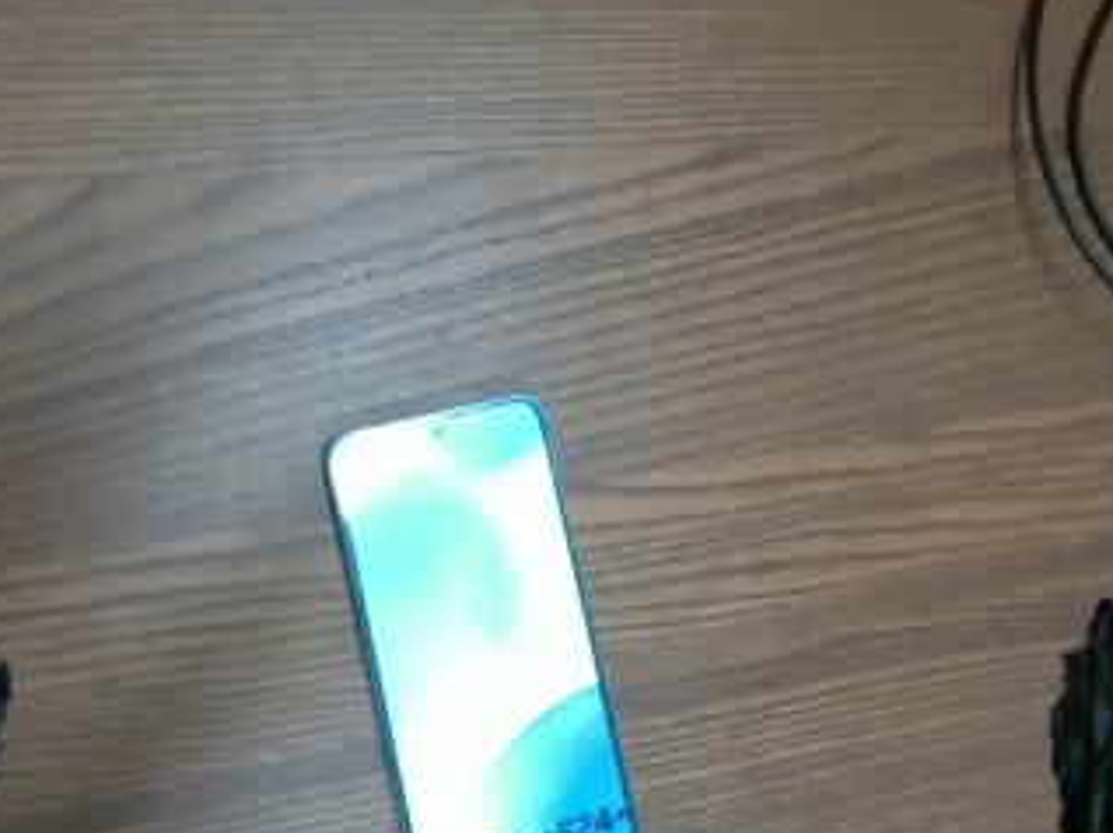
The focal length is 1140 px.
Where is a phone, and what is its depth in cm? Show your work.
Position in the image: (442, 481)
Edges: (371, 678), (590, 631)
Size in the image = sqrt((590 - 371)^2 + (678 - 631)^2) = 224 px
Real size ≈ 7.5 cm
Depth = focal length * real size / size in the image = 1140 * 7.5 / 224 = 38.2 cm
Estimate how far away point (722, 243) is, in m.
0.437
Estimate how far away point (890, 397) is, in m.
0.448
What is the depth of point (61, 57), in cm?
37.5
